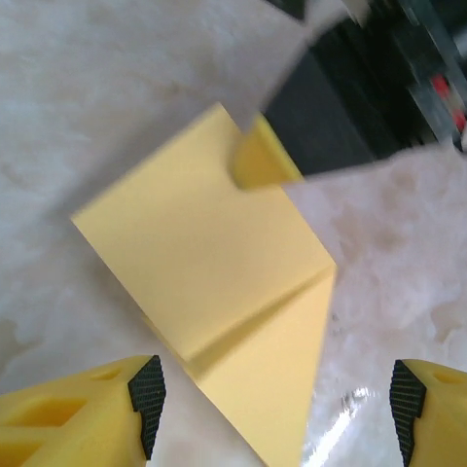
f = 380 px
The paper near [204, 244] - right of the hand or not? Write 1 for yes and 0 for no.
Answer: 0
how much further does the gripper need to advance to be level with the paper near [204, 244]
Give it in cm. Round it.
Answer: 10 cm
